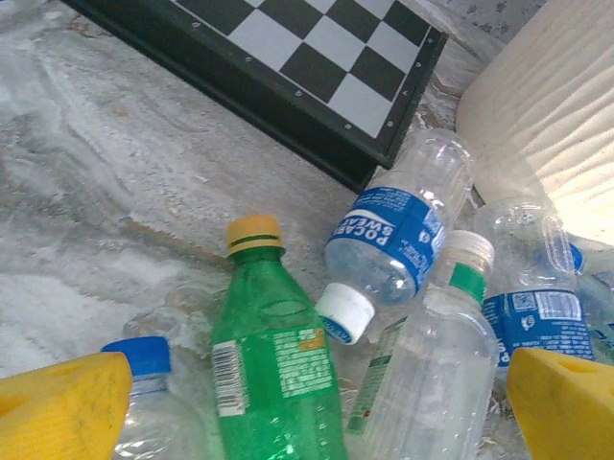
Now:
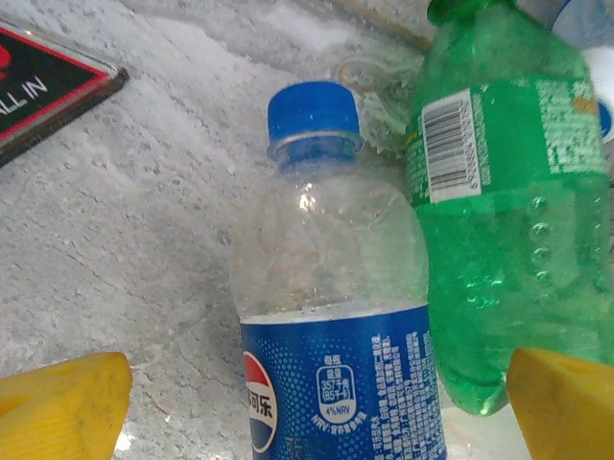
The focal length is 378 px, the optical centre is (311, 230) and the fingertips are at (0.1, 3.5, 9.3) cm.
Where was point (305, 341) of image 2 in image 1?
out of view
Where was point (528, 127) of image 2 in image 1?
[268, 367]
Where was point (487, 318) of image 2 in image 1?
out of view
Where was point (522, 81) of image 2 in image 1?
[265, 335]
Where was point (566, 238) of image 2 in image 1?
[298, 440]
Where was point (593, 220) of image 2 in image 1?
[317, 424]
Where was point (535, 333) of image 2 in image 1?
out of view
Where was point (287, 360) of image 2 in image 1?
out of view
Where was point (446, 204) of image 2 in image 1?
[225, 419]
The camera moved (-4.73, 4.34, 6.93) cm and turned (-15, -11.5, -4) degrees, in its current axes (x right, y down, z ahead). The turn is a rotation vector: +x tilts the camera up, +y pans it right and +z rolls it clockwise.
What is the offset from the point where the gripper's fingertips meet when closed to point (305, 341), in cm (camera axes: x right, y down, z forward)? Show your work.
Match in image 1: out of view, so can't triangulate
Estimated depth ≈ 8.8 cm
Right of the camera = (x - centre x) * depth / focal length = (305 - 311) * 8.8 / 378 = -0.1 cm
Down from the camera = (y - centre y) * depth / focal length = (341 - 230) * 8.8 / 378 = 2.6 cm
From the fingertips = (right, down, depth) - fingertips = (-0.1, 2.6, 8.8) - (0.1, 3.5, 9.3) = (-0.2, -0.9, -0.5) cm
Would the fingertips close on that exact spot? maybe
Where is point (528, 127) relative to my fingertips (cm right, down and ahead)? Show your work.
Match in image 1: (268, 367)
Lens distortion: small
Corrected for the turn = (268, 367) rotated by (15, 11.5, 4) degrees = (339, 261)
Shift in x = 339 - 528 = -189 px
Pixels from centre = 339 - 311 = 28 px
Depth = (focal length * move right - pixels from centre * move ahead) / shift = (378 * (-4.73) - 28 * 6.93) / (-189) = (-1787.94 - 194.04) / (-189) = -1981.98 / (-189) = 10.5 cm
Right of the camera = (x - centre x) * depth / focal length = (528 - 311) * 10.5 / 378 = 6.0 cm
Down from the camera = (y - centre y) * depth / focal length = (127 - 230) * 10.5 / 378 = -2.9 cm
From the fingertips = (right, down, depth) - fingertips = (6.0, -2.9, 10.5) - (0.1, 3.5, 9.3) = (5.9, -6.4, 1.2) cm
Would the fingertips close on that exact spot? no
